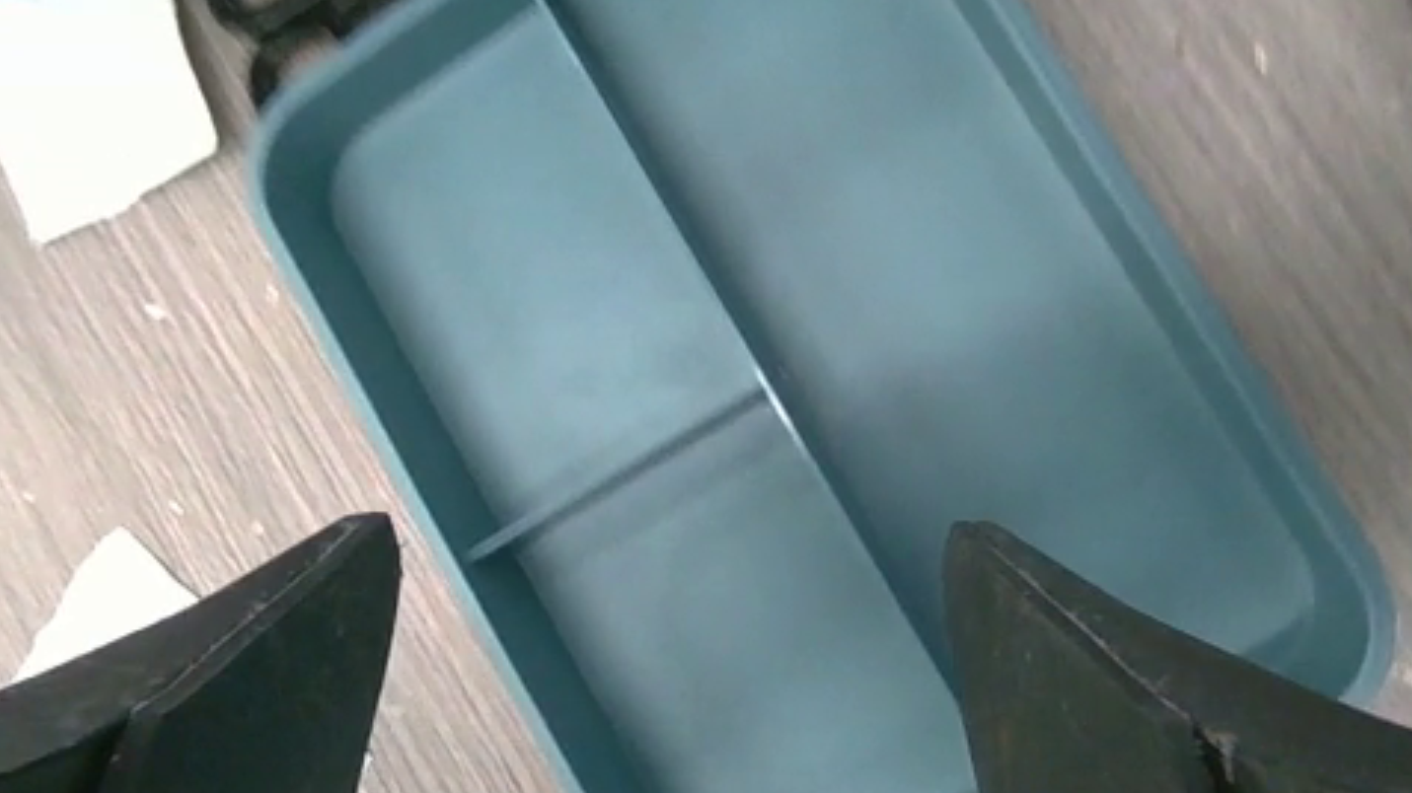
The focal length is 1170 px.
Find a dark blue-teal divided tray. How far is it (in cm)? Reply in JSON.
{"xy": [714, 238], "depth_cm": 25.8}
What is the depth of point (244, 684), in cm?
10.0
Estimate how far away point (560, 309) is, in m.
0.266
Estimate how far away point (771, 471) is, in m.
0.256
